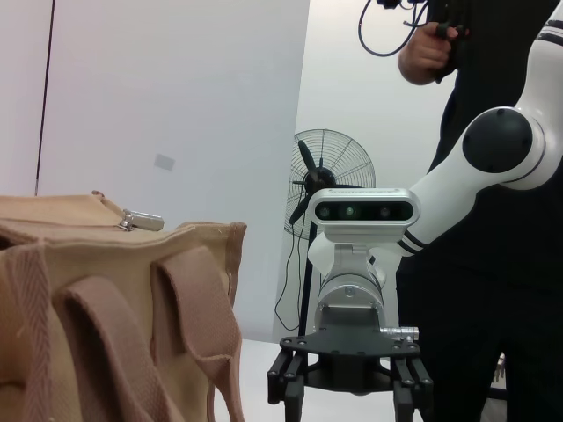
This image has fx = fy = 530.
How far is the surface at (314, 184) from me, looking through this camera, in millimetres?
Approximately 2532 mm.
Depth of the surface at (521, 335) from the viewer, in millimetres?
Approximately 812 mm.
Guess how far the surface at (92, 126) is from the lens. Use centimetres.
Approximately 87.8 cm.
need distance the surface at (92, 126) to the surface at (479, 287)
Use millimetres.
Approximately 664 mm.
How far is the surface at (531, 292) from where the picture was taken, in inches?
Approximately 31.4 in.
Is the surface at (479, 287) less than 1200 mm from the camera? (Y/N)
Y.
